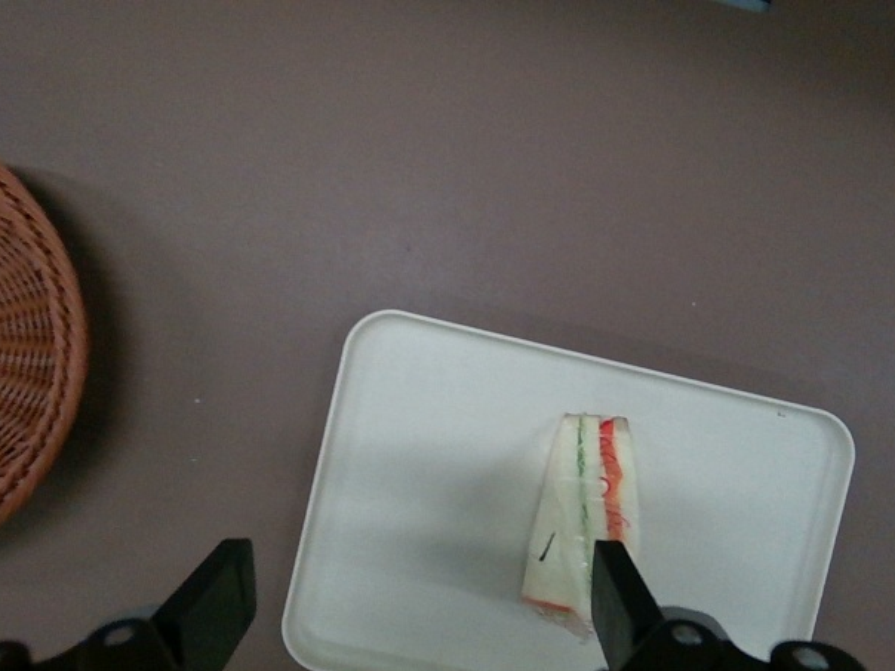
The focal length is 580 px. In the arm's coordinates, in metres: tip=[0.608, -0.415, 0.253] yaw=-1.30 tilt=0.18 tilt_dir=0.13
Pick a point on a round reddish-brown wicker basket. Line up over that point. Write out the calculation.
Round reddish-brown wicker basket: pixel (30, 348)
Going straight down, the gripper lands at: (444, 439)
Gap right in the picture ~ -0.285 m
Gap up in the picture ~ 0.070 m
Picture right, in the arm's axes = (cos(yaw), sin(yaw)) = (cos(-1.30), sin(-1.30)) = (0.267, -0.964)
Picture up, in the arm's axes = (-sin(yaw), cos(yaw)) = (0.964, 0.267)
Move = gap right * picture right + gap up * picture up = -0.285 * (0.267, -0.964) + 0.070 * (0.964, 0.267) = (-0.009, 0.293) m
Target = tip + move = (0.608, -0.415) + (-0.009, 0.293) = (0.599, -0.122) m
Distance to move = sqrt((-0.009)**2 + 0.293**2) = 0.293 m
Lined up before the move (within 0.02 m)? 0.293 >= 0.02, so no
